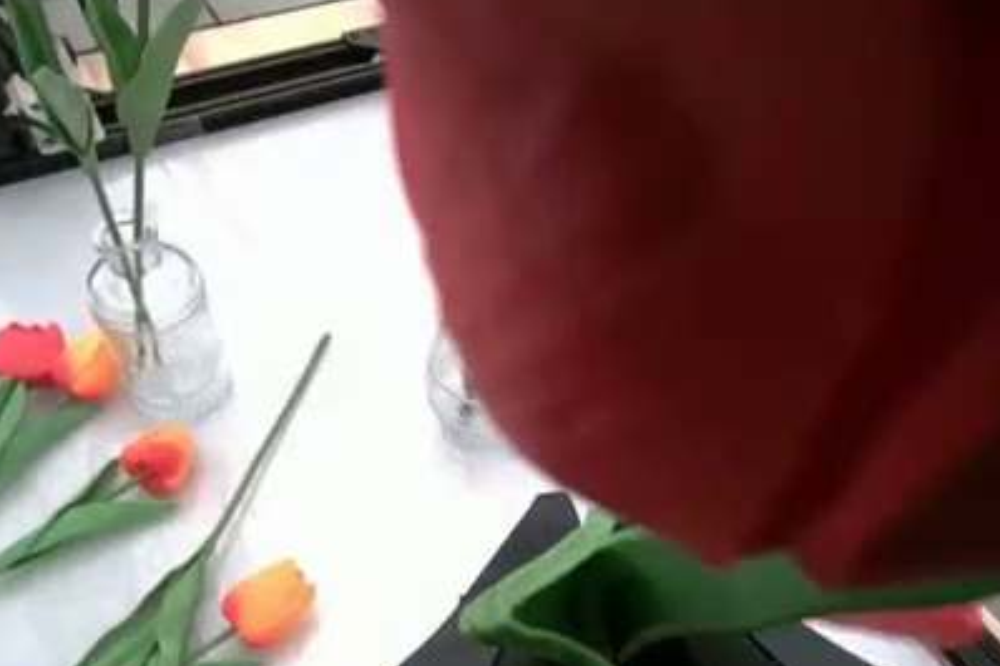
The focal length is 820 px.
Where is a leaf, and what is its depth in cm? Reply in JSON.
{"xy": [144, 96], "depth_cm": 35.0}
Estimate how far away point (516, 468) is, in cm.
50.7
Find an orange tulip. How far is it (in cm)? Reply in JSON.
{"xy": [267, 599], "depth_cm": 41.1}
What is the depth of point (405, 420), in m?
0.527
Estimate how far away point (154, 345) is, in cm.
46.0
